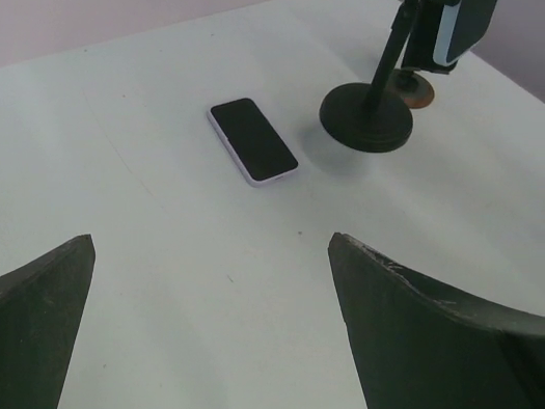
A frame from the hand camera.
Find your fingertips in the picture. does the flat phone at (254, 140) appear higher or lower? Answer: higher
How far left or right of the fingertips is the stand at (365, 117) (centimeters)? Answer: 18.4 centimeters right
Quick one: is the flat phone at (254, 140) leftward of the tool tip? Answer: no
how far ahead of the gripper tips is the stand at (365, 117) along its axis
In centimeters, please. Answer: about 29.1 centimeters
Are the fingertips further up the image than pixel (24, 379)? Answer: yes
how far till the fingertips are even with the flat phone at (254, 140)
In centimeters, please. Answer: about 31.8 centimeters
